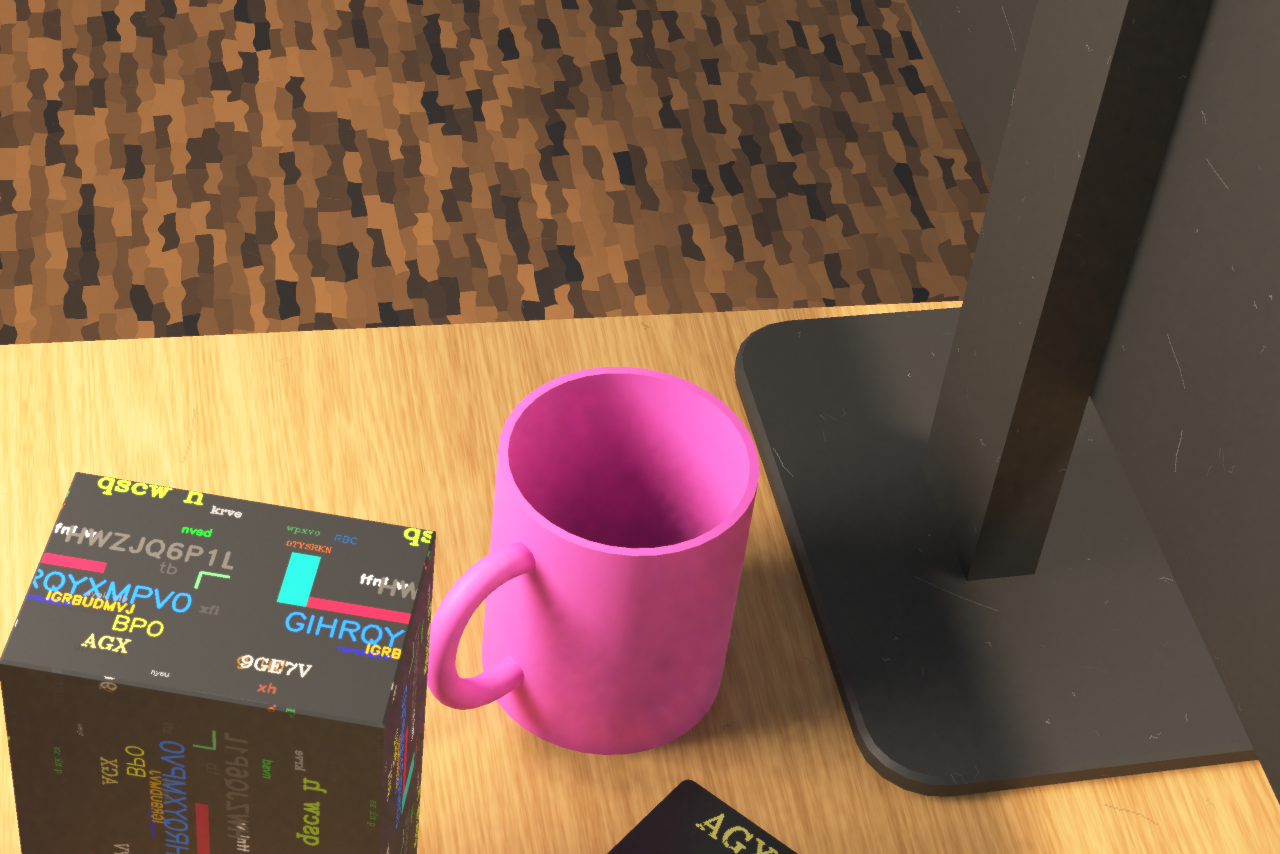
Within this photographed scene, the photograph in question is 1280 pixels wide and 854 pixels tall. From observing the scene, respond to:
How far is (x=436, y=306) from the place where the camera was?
2.309m

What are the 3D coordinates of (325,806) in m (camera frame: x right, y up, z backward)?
(-0.079, -0.095, -0.654)

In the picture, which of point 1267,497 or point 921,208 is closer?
point 1267,497

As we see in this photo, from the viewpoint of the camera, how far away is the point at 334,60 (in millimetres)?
2542

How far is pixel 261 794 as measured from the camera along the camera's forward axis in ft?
2.146

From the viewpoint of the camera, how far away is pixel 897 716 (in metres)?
0.857

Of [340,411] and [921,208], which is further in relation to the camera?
[921,208]

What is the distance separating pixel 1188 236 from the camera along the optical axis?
765mm

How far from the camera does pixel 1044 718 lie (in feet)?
2.828

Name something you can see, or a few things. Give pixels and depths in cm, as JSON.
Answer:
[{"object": "mug", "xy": [597, 607], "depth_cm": 79.6}]

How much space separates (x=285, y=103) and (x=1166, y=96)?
1811 mm

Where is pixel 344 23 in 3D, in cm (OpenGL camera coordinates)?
(-29.3, 40.0, -258.5)

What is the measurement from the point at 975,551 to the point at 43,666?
0.367 meters

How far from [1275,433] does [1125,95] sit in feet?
0.357

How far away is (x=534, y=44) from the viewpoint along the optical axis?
8.499ft

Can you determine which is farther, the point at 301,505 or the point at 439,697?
the point at 301,505

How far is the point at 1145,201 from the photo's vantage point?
787 millimetres

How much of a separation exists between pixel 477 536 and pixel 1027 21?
25.7cm
